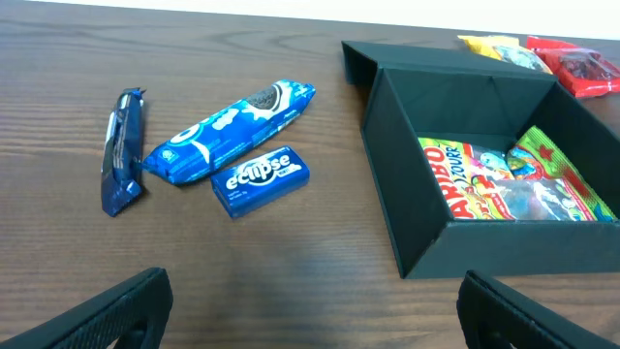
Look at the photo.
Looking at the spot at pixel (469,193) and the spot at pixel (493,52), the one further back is the spot at pixel (493,52).
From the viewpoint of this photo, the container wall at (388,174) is 28 cm away.
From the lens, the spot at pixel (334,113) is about 38 cm away.
